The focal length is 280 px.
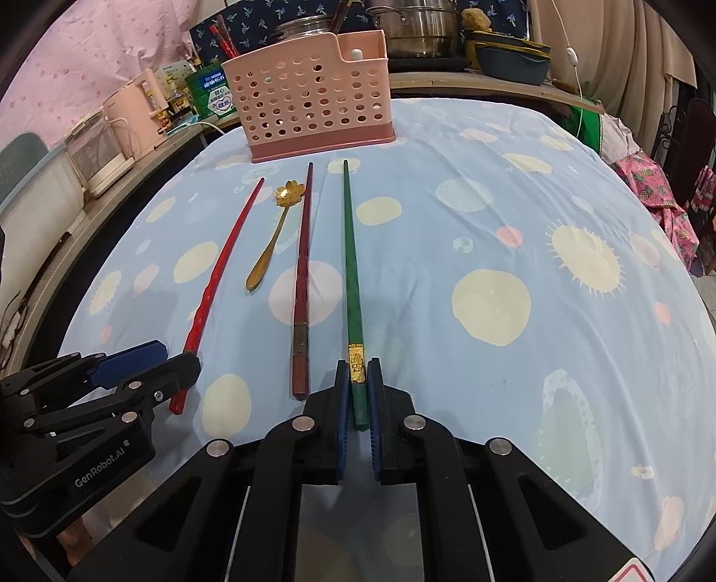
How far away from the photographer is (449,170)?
0.726ft

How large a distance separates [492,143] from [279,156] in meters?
0.255

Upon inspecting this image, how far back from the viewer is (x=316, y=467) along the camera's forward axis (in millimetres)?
62

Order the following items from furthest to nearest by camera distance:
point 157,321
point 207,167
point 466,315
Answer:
point 207,167, point 157,321, point 466,315

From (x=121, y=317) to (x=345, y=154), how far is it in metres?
0.276

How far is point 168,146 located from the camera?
44.4 centimetres

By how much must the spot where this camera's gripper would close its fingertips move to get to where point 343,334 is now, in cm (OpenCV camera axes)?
(-1.0, -1.9, 1.1)

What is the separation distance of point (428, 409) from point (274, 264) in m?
0.133

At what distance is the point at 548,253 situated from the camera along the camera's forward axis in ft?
0.491

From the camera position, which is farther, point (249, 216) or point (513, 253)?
point (249, 216)

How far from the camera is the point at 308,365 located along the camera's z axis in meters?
0.132

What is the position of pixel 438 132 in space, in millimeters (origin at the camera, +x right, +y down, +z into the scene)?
(97, -208, 287)

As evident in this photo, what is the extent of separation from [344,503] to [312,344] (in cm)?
7.9

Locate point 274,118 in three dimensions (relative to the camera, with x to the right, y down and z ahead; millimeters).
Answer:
(-99, -212, 260)

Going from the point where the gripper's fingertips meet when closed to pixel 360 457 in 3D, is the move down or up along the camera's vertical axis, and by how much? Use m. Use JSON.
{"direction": "down", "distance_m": 0.029}

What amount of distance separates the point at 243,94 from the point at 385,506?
379 millimetres

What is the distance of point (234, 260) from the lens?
0.192m

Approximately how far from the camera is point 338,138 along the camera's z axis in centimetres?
28.2

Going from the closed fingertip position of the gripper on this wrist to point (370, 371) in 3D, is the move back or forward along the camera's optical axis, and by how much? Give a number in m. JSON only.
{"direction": "back", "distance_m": 0.019}

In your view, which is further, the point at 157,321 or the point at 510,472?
the point at 157,321

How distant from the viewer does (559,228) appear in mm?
161

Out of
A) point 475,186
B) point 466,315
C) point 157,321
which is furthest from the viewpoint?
point 475,186

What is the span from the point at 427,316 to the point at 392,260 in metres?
0.044

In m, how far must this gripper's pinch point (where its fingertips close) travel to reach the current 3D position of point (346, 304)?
0.042

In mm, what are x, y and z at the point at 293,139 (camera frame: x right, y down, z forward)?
(-78, -191, 282)

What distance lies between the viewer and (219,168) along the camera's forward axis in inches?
12.57

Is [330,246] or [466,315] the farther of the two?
[330,246]
